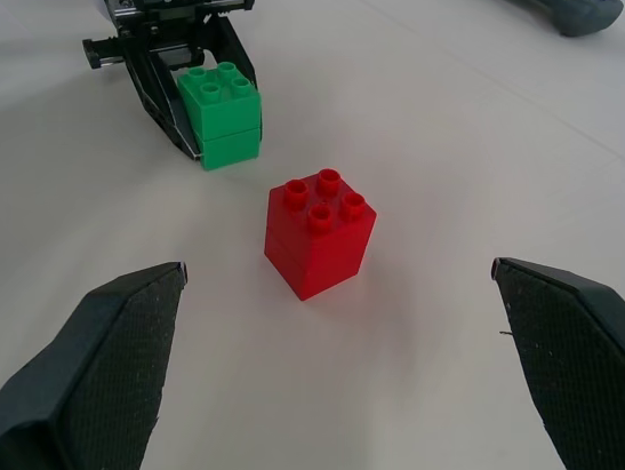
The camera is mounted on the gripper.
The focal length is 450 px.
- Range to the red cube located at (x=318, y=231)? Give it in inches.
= 6.6
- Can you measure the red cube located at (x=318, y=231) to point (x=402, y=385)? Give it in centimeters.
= 6.6
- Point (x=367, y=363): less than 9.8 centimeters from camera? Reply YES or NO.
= NO
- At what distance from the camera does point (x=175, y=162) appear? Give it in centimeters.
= 23.6
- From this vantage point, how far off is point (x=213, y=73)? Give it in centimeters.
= 22.4
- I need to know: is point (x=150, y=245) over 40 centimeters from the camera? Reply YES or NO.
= NO
